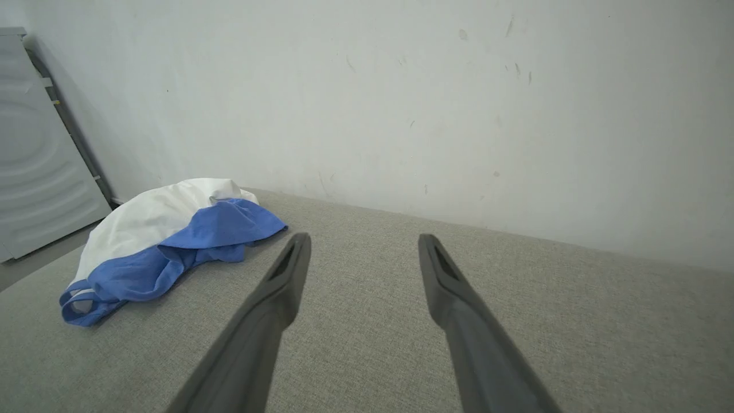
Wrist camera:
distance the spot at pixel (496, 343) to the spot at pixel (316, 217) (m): 0.42
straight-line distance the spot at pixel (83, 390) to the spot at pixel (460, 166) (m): 0.56
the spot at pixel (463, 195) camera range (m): 0.53
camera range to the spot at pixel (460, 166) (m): 0.51
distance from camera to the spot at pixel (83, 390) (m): 0.23
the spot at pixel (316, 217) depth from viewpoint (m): 0.47
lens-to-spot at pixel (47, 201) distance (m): 1.18
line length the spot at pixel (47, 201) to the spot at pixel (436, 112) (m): 1.69
